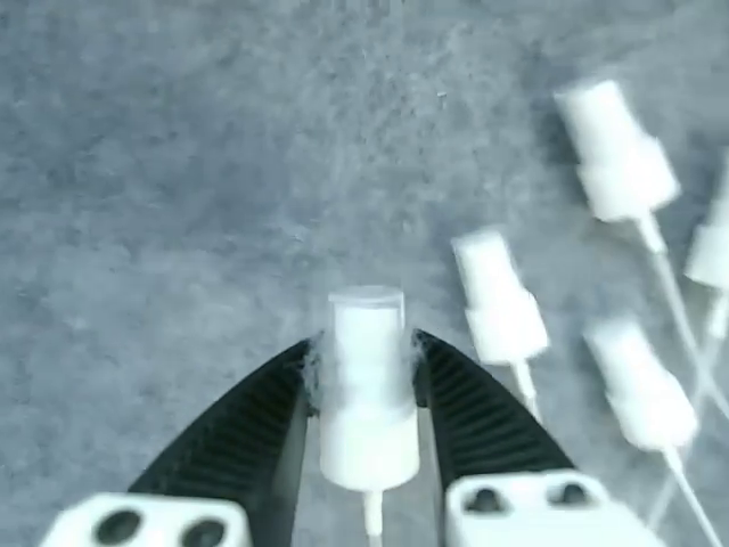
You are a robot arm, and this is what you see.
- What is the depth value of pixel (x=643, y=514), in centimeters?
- Around 19.0 centimeters
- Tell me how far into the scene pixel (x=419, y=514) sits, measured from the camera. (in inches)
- Around 7.8 inches
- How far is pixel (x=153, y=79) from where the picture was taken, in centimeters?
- Around 15.9 centimeters
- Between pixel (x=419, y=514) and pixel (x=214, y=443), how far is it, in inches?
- Around 5.2 inches
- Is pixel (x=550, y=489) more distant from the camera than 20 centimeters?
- No
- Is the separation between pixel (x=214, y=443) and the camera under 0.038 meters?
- No
